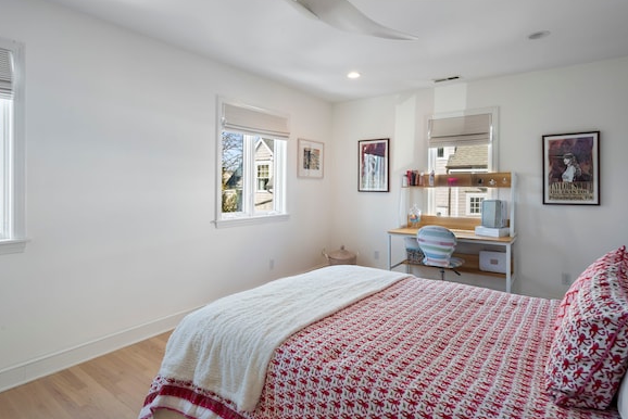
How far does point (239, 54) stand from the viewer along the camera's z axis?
333 centimetres

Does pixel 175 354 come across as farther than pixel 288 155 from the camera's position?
No

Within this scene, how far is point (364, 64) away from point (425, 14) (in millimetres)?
1057

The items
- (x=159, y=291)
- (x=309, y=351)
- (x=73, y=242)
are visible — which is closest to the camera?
(x=309, y=351)

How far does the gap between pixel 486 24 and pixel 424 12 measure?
0.53m

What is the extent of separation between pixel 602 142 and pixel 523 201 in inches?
33.5

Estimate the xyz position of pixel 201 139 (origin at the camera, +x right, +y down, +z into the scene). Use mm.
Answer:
(-1056, -654, 3403)

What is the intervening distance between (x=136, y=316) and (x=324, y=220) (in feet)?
9.25

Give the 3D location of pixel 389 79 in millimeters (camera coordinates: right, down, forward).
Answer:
(836, -1442, 4110)

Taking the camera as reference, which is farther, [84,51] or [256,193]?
[256,193]

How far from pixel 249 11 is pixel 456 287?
2.29 m

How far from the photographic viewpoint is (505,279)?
3950 millimetres

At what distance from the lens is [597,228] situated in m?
3.61

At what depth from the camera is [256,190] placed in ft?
13.8

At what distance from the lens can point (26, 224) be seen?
229cm

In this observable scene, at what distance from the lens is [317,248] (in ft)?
16.5

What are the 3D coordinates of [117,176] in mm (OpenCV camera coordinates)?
(-1503, -253, 2760)

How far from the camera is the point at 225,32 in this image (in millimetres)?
2853

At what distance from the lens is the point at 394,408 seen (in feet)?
3.62

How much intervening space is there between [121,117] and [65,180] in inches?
24.8

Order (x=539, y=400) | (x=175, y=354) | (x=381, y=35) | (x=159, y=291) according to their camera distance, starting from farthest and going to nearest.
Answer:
(x=159, y=291)
(x=381, y=35)
(x=175, y=354)
(x=539, y=400)

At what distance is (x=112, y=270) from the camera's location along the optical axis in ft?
9.02

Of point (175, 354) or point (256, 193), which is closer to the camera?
point (175, 354)
